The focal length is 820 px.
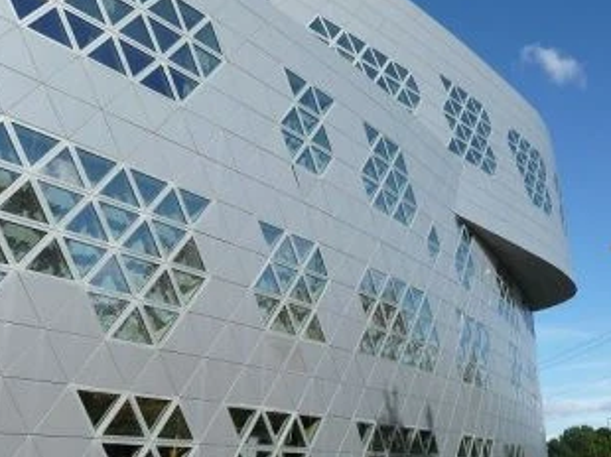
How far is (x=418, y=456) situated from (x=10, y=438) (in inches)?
531

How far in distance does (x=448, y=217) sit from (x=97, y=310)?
16690 millimetres

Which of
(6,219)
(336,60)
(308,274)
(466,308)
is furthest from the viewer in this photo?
(466,308)

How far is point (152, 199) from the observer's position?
49.3ft

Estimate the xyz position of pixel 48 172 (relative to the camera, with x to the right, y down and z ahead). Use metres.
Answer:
(-4.19, -0.91, 13.21)

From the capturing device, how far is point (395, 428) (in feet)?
70.3

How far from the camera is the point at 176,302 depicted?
590 inches

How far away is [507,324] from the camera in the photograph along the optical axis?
33522 mm

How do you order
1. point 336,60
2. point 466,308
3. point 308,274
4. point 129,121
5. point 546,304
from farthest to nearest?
point 546,304, point 466,308, point 336,60, point 308,274, point 129,121

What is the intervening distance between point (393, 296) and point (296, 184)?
510cm

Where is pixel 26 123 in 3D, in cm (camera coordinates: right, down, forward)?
(-451, -170, 1308)

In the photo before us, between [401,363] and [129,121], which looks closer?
[129,121]

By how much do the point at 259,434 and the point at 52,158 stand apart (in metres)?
6.90

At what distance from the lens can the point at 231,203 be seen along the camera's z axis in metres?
17.0

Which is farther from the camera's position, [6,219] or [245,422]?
[245,422]

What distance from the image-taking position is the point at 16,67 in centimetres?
1319

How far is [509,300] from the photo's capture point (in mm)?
34982

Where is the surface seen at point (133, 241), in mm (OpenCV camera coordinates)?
(-3043, 226, 14393)

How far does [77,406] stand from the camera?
12.8 meters

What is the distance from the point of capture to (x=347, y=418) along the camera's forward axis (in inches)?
761

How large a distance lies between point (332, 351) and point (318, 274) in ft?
5.93

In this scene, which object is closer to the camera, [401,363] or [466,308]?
[401,363]

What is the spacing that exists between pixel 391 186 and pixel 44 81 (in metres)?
12.6
